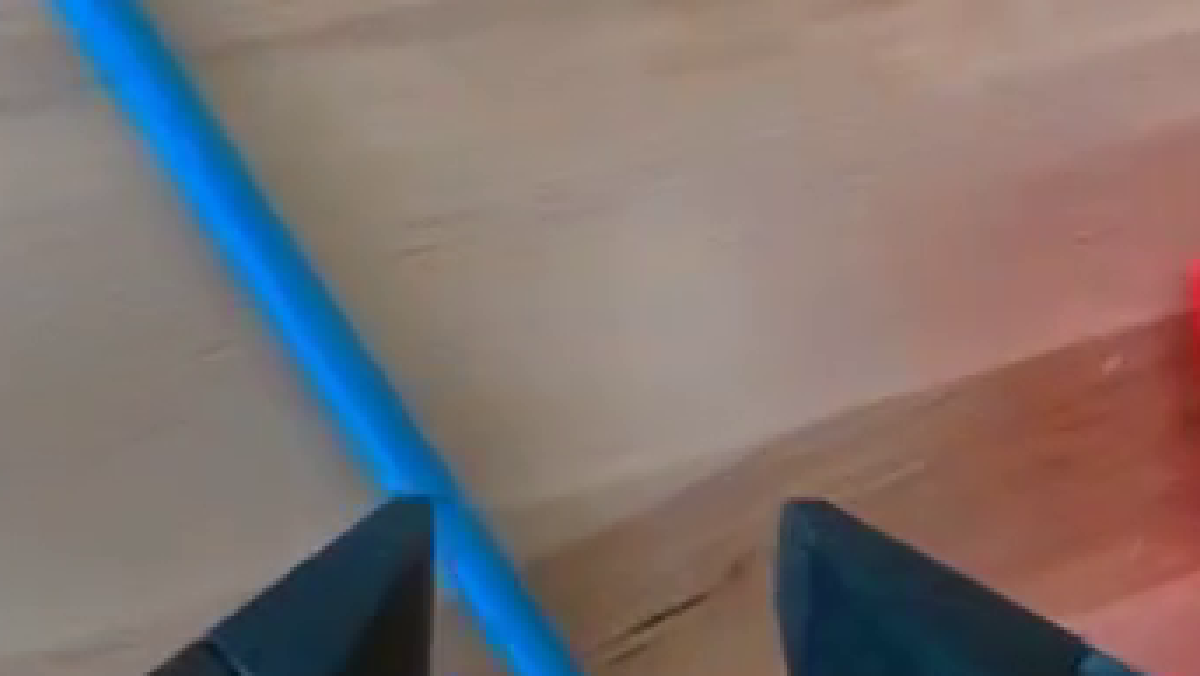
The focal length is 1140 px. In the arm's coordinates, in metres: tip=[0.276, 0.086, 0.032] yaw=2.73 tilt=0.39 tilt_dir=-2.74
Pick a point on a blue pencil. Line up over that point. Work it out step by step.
Blue pencil: pixel (344, 369)
Spot straight below the gripper: (502, 477)
Offset right in the picture ≈ -0.021 m
Offset up in the picture ≈ 0.016 m
Picture right, in the arm's axes = (cos(yaw), sin(yaw)) = (cos(2.73), sin(2.73)) = (-0.916, 0.400)
Picture up, in the arm's axes = (-sin(yaw), cos(yaw)) = (-0.400, -0.916)
Move = offset right * picture right + offset up * picture up = -0.021 * (-0.916, 0.400) + 0.016 * (-0.400, -0.916) = (0.013, -0.023) m
Goal = tip + move = (0.276, 0.086) + (0.013, -0.023) = (0.289, 0.063) m
Distance to move = sqrt(0.013^2 + (-0.023)^2) = 0.026 m
Already lined up (within 0.02 m)? 0.026 >= 0.02, so no
